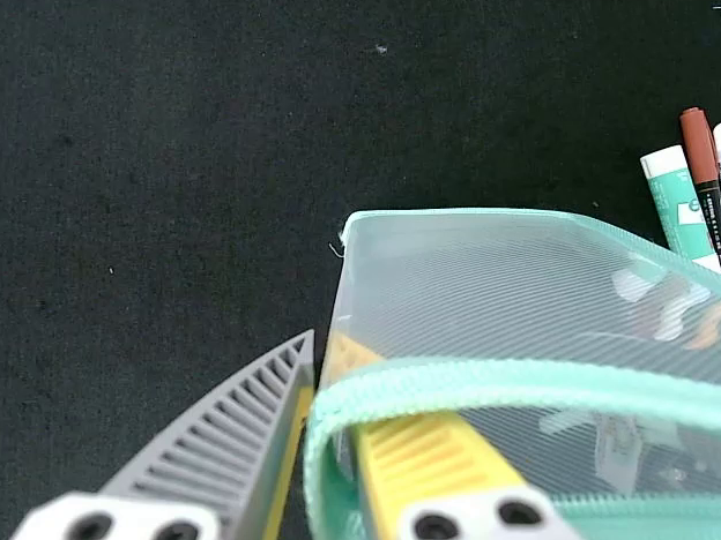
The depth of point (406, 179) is 286 millimetres.
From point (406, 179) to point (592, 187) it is 101 millimetres.
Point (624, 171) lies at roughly 291 millimetres from the camera.
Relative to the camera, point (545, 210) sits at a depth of 289 millimetres.
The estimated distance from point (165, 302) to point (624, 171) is 258 millimetres.
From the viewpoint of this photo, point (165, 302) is 279 millimetres away.
